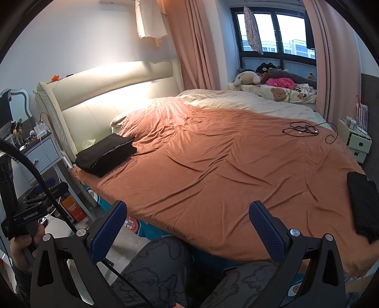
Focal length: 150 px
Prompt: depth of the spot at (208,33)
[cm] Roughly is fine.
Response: I'd estimate 140cm.

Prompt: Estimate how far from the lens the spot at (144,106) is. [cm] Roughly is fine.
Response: Roughly 131cm from the viewpoint.

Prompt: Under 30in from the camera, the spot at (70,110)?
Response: no

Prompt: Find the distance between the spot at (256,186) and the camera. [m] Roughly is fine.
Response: 0.49m from the camera.

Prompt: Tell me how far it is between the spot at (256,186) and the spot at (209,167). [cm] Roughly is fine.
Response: They're about 21cm apart.

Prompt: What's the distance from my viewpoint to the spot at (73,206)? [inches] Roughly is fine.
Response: Its depth is about 43in.

